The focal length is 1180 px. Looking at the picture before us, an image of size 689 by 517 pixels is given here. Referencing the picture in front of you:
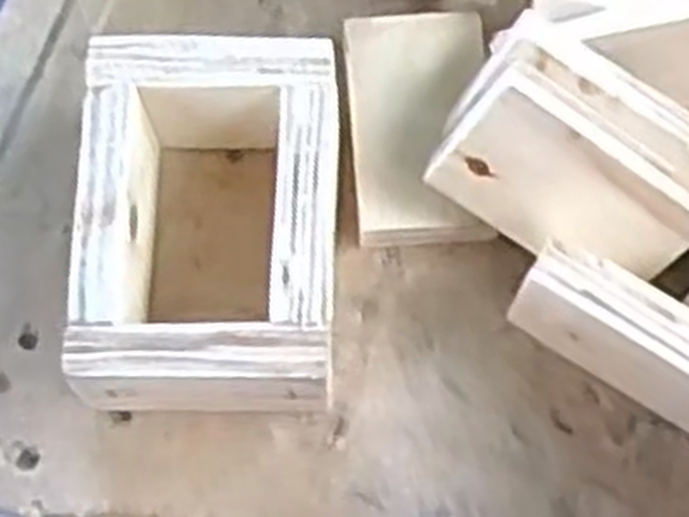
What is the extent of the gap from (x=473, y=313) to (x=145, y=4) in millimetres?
148

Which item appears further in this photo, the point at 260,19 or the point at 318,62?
the point at 260,19

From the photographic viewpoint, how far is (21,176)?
14.41 inches

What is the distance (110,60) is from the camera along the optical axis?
0.335 m

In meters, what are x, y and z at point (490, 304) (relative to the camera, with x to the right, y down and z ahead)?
(0.044, 0.014, 0.358)

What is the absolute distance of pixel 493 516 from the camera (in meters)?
0.337

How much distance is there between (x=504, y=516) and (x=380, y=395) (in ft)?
0.163

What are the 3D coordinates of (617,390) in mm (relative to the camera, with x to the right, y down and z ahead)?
(81, 39, 351)

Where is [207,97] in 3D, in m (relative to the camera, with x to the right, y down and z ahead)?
(-0.040, -0.047, 0.346)

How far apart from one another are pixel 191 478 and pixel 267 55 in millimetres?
123

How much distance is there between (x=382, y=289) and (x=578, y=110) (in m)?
0.080

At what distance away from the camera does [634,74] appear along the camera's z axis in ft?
1.097

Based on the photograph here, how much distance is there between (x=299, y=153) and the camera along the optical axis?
32.7cm

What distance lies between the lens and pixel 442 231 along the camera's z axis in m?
0.351

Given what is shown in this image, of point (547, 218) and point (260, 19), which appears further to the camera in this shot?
point (260, 19)

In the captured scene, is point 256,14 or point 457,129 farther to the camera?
point 256,14

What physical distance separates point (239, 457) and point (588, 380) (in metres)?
0.106

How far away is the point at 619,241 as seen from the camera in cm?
33.7

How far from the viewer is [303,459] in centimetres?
34.0

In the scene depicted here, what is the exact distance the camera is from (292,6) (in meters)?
0.388
